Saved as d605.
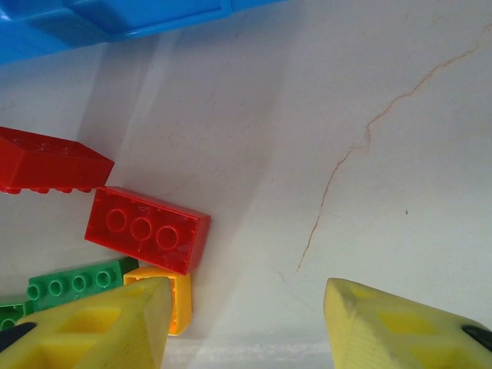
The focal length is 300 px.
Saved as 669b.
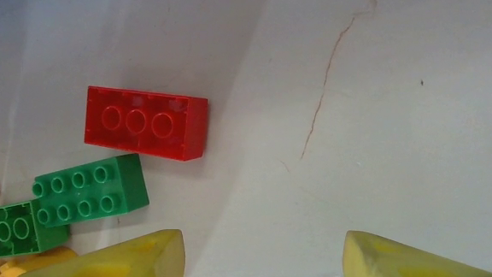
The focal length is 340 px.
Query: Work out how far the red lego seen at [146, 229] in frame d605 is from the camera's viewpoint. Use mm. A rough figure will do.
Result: 166 millimeters
